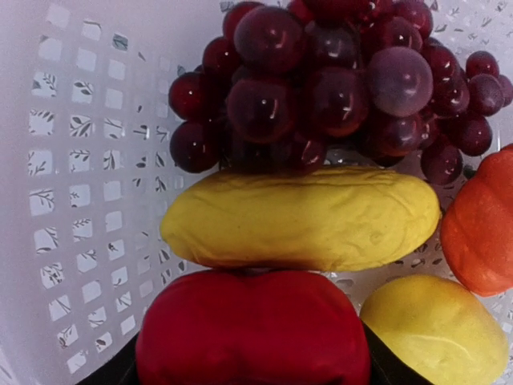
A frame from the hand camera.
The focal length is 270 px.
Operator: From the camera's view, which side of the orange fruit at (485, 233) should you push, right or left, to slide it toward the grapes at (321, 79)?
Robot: right
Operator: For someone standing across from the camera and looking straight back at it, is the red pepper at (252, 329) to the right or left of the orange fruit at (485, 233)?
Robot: right
